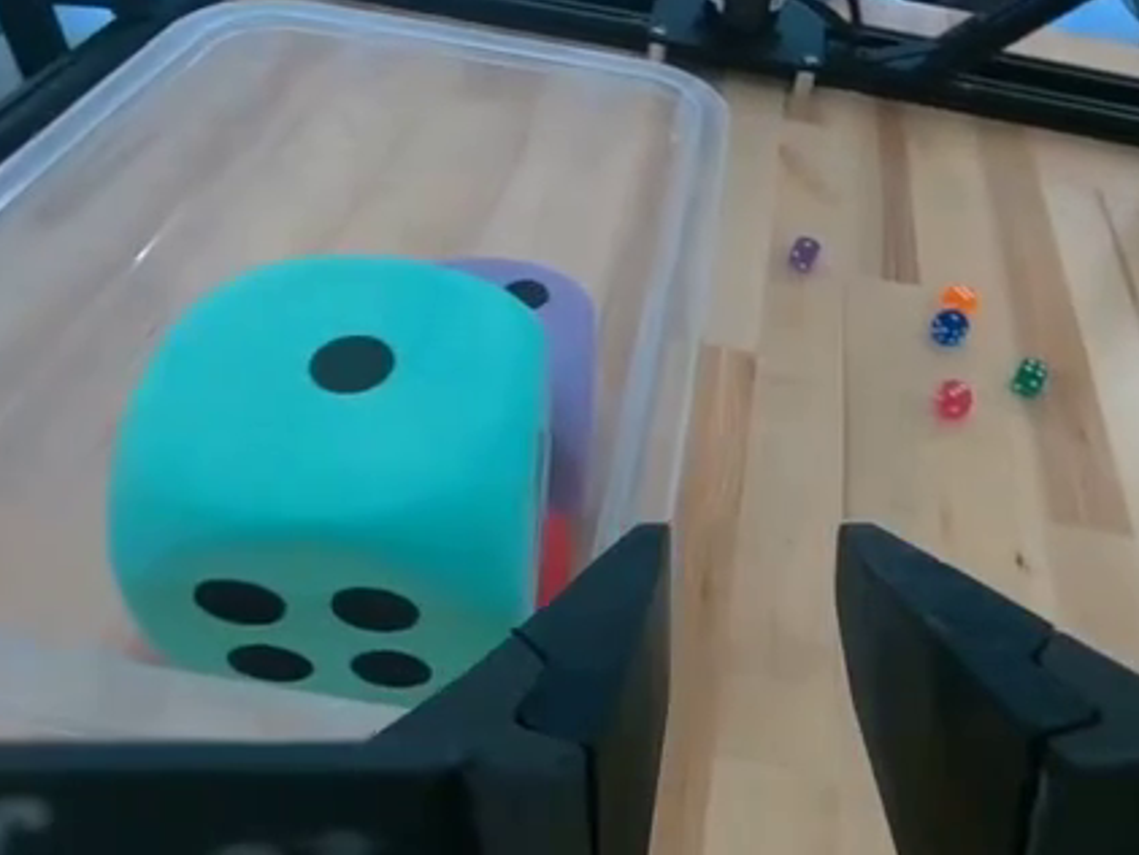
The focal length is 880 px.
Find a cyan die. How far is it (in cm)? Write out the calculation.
Pixel: (328, 496)
Opposite edges: (117, 452), (542, 495)
Apparent size = √((542 - 117)² + (495 - 452)²) = 427 px
True size ≈ 8.0 cm
Depth = focal length · true size / apparent size = 880 · 8.0 / 427 = 16.5 cm
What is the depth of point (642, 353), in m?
0.42
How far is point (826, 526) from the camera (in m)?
0.37
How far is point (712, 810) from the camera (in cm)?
28.7
